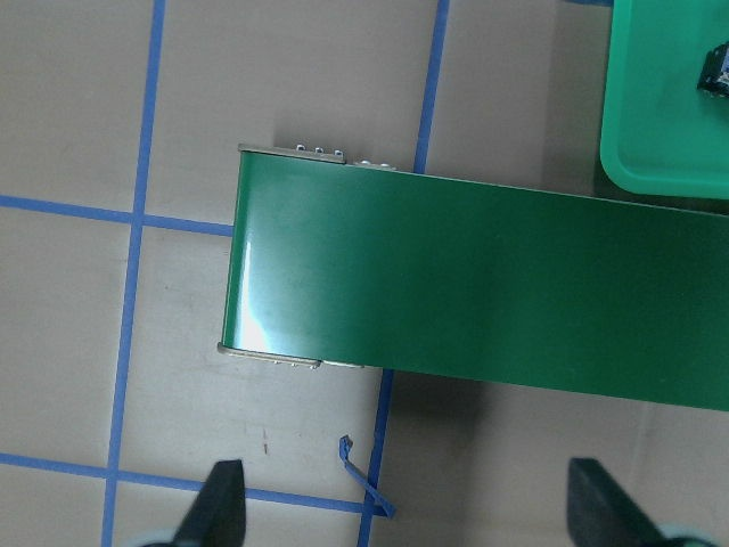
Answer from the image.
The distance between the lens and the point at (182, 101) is 18.0 in.
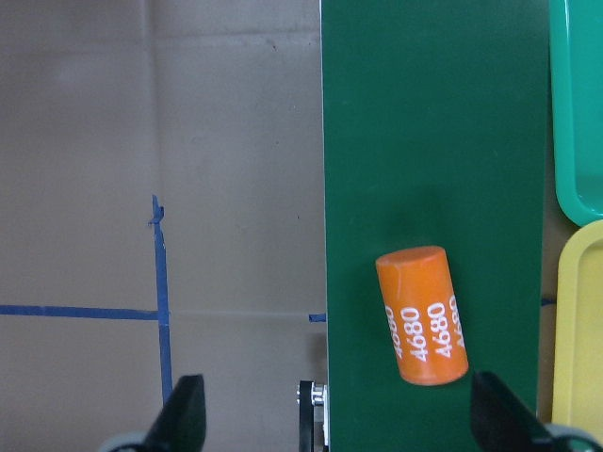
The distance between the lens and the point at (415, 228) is 12.0 in.
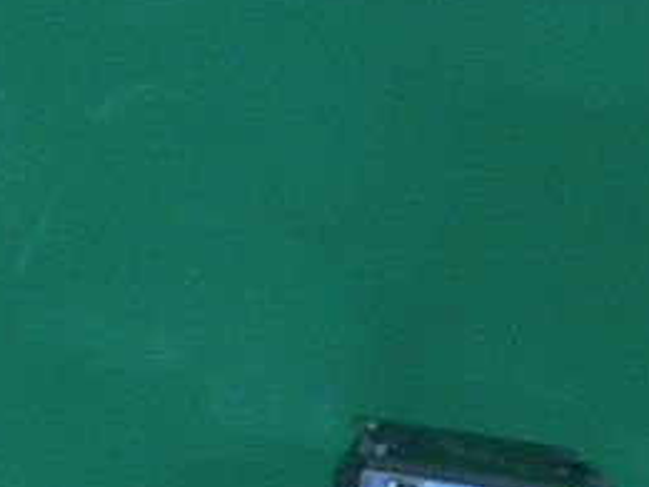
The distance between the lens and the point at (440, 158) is 7.1 in.
